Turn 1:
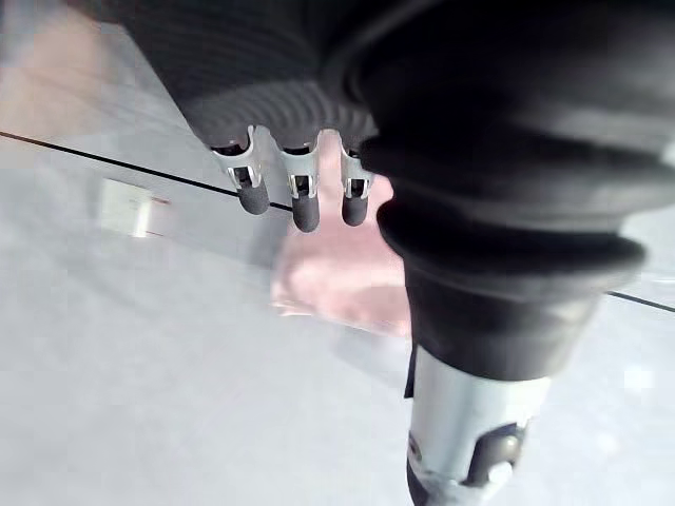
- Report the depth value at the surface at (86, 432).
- 64.7cm
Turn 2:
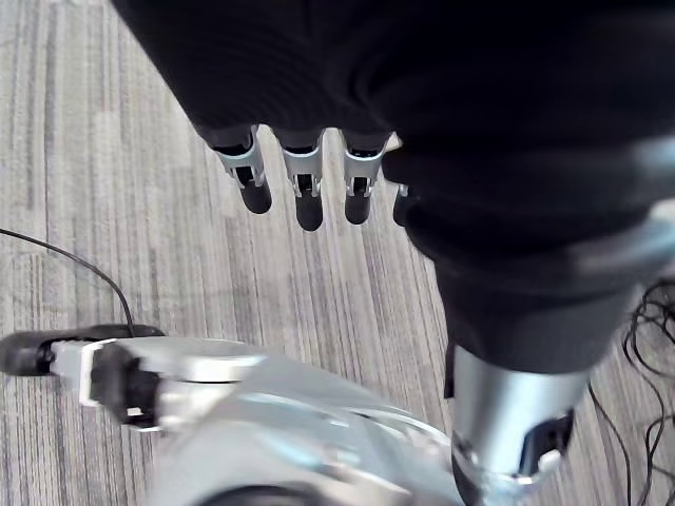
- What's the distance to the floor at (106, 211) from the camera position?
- 54.7cm
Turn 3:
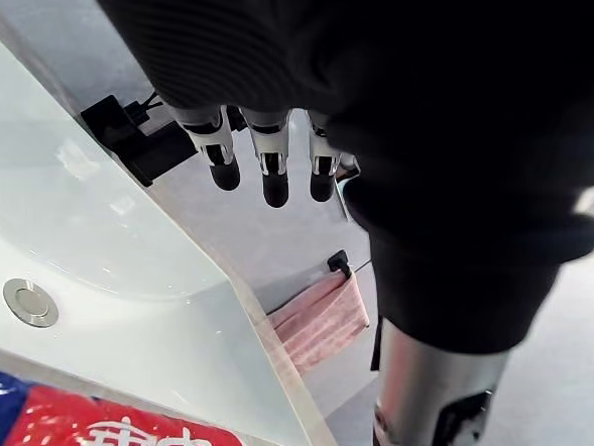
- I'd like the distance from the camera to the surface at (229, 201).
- 60.6cm
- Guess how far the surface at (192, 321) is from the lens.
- 43.8cm
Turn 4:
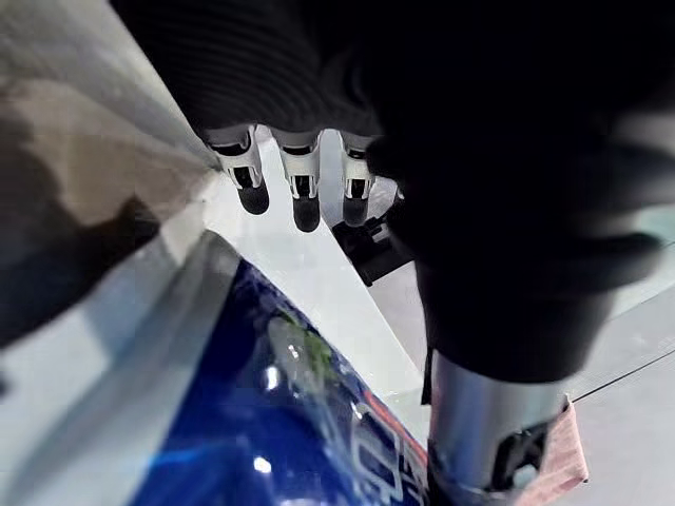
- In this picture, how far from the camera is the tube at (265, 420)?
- 3.6cm
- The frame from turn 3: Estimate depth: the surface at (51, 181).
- 32.9cm
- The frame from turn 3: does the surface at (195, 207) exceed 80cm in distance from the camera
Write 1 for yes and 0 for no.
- 0
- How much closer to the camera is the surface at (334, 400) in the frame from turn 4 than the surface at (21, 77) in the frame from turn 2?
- 48.7cm
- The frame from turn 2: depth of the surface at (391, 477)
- 21.5cm
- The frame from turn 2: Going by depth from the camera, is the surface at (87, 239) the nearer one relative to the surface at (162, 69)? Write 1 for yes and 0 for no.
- 0
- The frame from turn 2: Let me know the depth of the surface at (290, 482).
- 21.2cm
